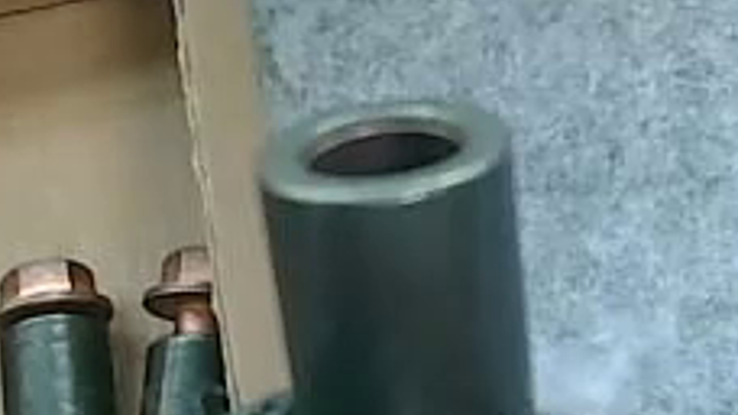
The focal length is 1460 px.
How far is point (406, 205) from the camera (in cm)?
9.8
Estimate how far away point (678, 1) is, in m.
0.261
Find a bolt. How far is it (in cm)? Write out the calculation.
Position in the image: (182, 296)
Endpoints: (179, 248), (179, 332)
Size in the image = 332 - 248 = 84 px
Real size ≈ 1.3 cm
Depth = focal length · real size / size in the image = 1460 · 1.3 / 84 = 22.6 cm
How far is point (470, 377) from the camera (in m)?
0.105
